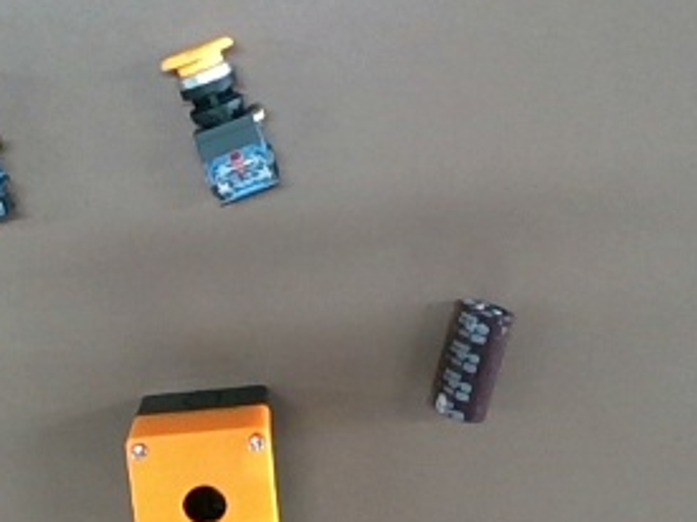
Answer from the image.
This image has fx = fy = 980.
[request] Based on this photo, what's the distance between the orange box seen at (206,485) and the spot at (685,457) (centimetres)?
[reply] 28.0 cm
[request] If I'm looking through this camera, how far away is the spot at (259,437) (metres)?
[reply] 0.490 m
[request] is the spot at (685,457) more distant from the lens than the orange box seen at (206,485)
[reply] Yes
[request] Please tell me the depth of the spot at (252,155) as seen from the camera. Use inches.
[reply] 19.4 in
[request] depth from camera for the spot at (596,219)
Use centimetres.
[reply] 54.4 cm
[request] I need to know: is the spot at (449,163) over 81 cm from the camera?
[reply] No
